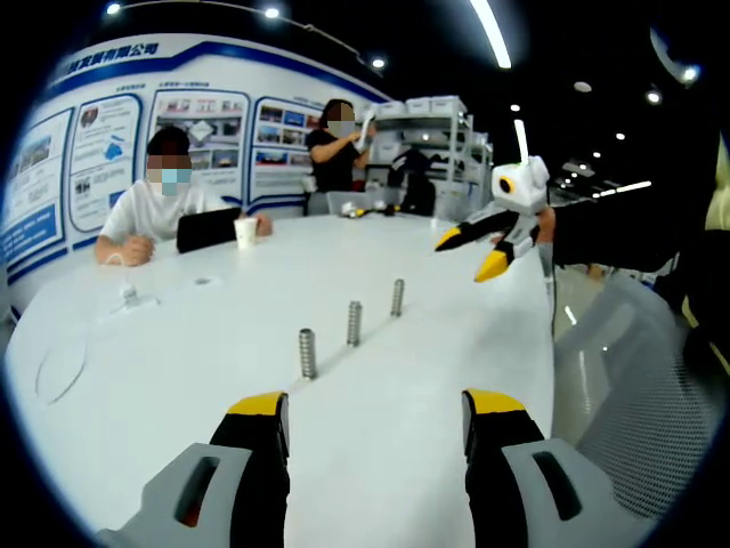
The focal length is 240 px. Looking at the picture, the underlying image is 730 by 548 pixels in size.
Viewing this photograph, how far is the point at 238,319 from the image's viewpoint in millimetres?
315

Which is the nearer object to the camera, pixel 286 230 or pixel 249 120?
pixel 286 230

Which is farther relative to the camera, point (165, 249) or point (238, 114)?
point (238, 114)

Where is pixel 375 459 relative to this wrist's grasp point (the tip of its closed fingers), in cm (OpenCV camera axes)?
(0.0, 8.3, 3.7)

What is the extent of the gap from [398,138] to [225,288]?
3605 millimetres

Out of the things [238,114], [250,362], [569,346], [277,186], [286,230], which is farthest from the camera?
[277,186]

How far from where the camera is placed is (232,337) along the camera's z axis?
274mm

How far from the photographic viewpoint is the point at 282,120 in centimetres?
195.6

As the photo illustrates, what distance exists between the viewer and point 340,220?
122.6 cm

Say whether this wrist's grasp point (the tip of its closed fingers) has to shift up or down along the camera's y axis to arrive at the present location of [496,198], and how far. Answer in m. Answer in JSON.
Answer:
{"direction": "up", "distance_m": 0.183}

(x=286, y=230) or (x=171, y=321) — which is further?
(x=286, y=230)

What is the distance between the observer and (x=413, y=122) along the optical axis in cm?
236.5

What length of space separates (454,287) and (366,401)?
0.355 meters

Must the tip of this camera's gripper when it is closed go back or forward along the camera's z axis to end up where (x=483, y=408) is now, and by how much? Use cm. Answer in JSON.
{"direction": "back", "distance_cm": 3.5}

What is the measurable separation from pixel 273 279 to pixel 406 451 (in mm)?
403

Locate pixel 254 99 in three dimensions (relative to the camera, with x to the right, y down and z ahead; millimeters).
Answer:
(-1108, -1714, 1621)

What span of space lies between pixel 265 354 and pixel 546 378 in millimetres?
354

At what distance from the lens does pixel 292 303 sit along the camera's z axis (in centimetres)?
37.7

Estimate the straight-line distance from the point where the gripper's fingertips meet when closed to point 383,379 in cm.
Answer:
13.5

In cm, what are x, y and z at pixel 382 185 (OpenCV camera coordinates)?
(13.0, -109.9, 265.6)

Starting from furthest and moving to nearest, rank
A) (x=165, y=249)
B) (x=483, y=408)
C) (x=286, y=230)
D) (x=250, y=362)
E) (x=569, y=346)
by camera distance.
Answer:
(x=286, y=230)
(x=165, y=249)
(x=569, y=346)
(x=250, y=362)
(x=483, y=408)

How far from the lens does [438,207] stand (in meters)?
2.396

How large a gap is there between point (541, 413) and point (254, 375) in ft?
1.026

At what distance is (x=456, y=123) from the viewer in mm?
1924

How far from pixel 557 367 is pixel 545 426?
0.446ft

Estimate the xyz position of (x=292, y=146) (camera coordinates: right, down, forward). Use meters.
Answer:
(-0.838, -1.418, 2.192)

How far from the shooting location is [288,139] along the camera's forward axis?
2114 mm
